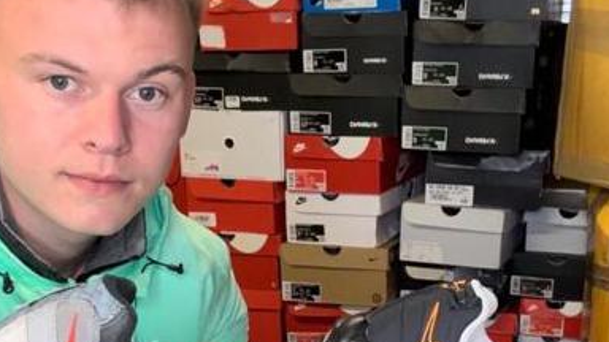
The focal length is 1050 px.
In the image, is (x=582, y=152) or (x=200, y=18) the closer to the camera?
(x=200, y=18)

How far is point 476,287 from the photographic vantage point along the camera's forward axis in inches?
31.2

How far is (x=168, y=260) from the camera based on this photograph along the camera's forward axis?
0.81 m

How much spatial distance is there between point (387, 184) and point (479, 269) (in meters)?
0.21

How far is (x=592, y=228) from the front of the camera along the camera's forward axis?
1.60 meters

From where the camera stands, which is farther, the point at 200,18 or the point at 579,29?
the point at 579,29

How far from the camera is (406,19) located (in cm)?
171

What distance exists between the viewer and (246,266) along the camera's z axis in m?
1.66

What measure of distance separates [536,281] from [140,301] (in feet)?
3.04

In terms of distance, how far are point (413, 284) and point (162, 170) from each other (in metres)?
0.96

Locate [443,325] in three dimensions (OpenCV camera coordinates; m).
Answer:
(0.10, 0.12, 0.78)

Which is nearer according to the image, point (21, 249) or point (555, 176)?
point (21, 249)

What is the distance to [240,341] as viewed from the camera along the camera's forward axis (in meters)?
0.89

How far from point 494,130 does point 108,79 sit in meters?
1.05

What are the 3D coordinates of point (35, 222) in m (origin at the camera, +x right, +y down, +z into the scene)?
(-0.19, 0.04, 0.74)

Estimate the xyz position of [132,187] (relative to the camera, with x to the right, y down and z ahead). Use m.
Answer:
(-0.12, 0.01, 0.75)

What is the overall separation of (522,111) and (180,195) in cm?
56

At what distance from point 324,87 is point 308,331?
0.47 m

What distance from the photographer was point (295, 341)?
1.39 metres

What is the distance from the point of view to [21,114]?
72cm

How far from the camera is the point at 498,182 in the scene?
1656 millimetres
